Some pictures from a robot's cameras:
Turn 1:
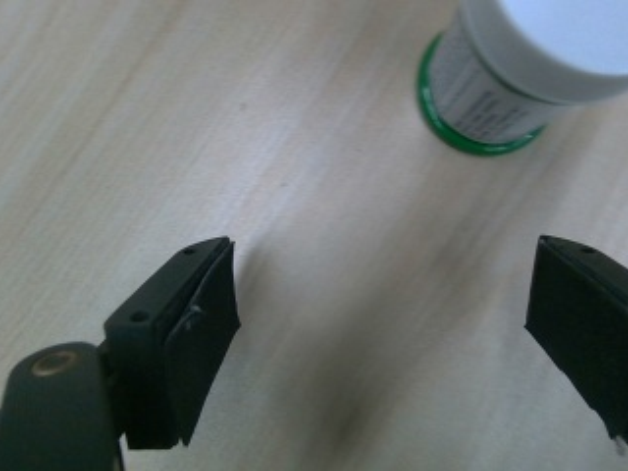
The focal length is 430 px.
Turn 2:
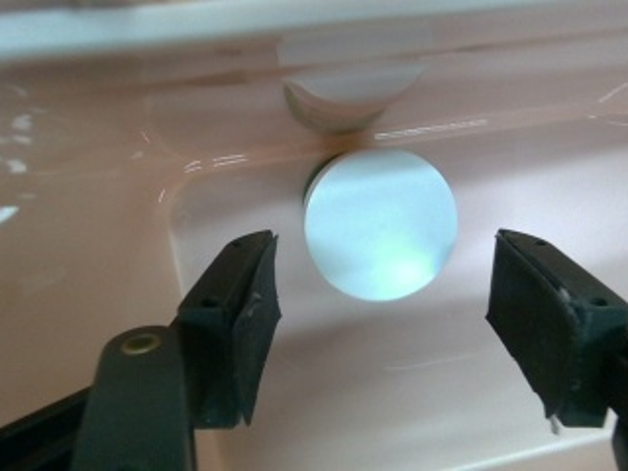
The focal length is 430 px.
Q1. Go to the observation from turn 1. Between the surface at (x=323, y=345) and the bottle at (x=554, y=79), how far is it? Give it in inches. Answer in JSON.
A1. {"result_in": 3.3}

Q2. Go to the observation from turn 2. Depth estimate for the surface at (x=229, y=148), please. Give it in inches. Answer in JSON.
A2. {"result_in": 6.1}

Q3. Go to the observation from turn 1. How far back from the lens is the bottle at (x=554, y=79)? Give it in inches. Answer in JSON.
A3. {"result_in": 2.7}

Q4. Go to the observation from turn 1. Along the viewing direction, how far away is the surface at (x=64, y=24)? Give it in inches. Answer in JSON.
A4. {"result_in": 4.8}

